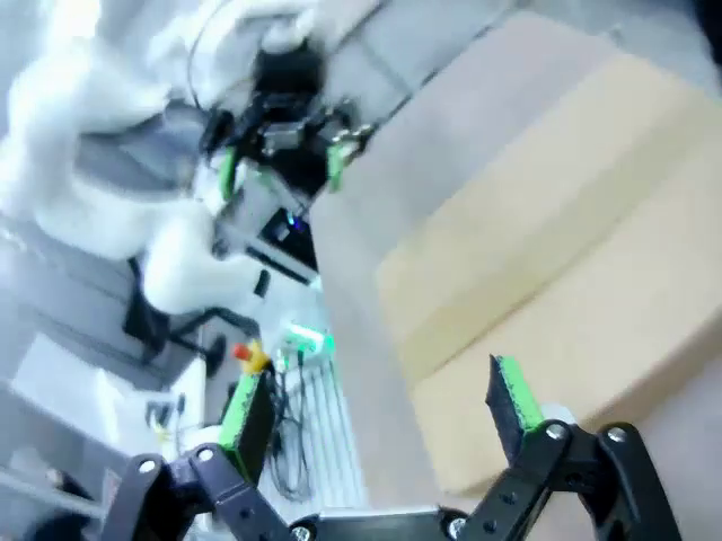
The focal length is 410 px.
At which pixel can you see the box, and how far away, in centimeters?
[543, 282], 27.9 centimeters

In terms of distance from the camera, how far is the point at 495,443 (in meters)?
0.255

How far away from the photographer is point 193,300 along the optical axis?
68.7 centimetres

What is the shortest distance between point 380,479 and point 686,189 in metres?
0.423

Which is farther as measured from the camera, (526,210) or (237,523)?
(526,210)

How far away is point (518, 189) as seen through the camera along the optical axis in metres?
0.329

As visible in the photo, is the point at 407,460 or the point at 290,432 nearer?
the point at 407,460

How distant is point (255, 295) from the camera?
0.784 meters

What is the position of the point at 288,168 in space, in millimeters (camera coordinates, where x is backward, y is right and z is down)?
(-1766, -330, -496)

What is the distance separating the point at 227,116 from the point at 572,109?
32.3cm

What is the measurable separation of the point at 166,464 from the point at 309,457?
2.367ft

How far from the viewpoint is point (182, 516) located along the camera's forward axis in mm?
93

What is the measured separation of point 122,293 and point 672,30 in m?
4.663

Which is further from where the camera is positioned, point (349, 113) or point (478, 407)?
point (349, 113)

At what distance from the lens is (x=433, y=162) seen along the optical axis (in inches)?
24.32

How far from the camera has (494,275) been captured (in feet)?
1.044

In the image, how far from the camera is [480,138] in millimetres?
559

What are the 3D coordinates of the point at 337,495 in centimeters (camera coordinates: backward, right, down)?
(-65.1, -4.2, 38.1)
